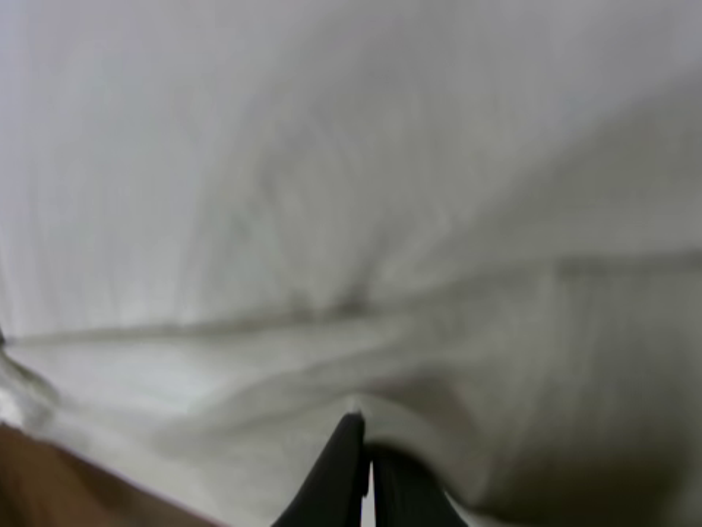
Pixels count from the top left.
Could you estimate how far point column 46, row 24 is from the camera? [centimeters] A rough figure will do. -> 15 centimeters.
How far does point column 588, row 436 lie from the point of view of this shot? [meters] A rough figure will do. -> That's 0.09 meters.
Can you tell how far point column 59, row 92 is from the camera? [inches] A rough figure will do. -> I'd say 7 inches.
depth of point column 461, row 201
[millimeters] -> 86 millimeters or so.
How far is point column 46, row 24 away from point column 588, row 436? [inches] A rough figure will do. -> The distance is about 7 inches.
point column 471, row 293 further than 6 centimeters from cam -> Yes
